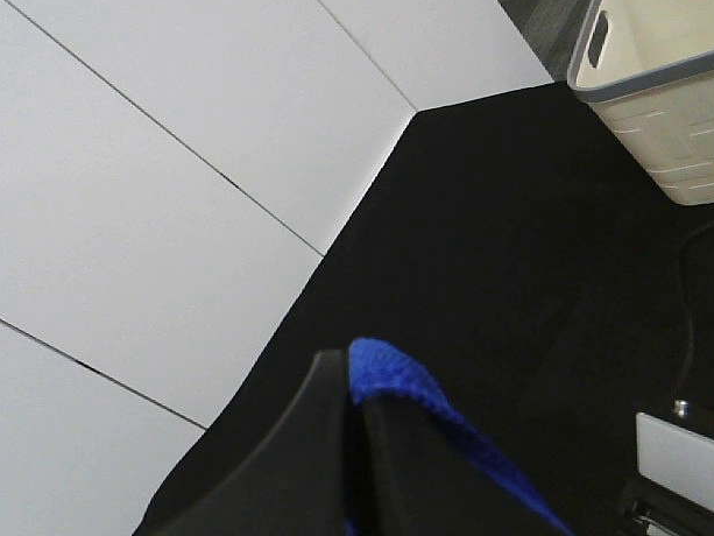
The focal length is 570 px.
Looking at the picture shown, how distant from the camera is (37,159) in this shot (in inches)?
36.12

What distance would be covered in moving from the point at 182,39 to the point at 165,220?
328 mm

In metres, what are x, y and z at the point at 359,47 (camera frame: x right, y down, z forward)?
(0.005, -0.476, 1.223)

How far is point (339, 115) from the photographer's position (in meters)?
1.214

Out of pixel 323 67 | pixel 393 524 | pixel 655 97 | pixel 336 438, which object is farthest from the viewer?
pixel 323 67

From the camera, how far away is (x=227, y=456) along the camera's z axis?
1008mm

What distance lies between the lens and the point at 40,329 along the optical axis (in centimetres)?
93.8

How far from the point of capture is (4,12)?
0.871 metres

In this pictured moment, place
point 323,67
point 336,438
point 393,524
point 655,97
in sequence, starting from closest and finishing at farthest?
point 393,524
point 336,438
point 655,97
point 323,67

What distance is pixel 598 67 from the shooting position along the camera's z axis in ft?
2.209

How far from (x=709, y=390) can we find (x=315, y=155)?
0.848m

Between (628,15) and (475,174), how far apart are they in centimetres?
35.8

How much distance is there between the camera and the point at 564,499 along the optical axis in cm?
57.5

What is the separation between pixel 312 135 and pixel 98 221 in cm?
45.1

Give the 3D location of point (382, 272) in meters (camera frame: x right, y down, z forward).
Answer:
(0.046, 0.007, 1.028)

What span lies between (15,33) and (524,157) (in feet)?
2.715

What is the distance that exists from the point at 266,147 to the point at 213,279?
0.280 m

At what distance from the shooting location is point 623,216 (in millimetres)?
726

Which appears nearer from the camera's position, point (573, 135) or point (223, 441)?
point (573, 135)

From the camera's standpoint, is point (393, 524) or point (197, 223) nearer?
point (393, 524)

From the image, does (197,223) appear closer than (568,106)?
No

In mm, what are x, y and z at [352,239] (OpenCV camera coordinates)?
(-10, -59, 1173)

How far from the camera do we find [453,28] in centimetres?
135.4
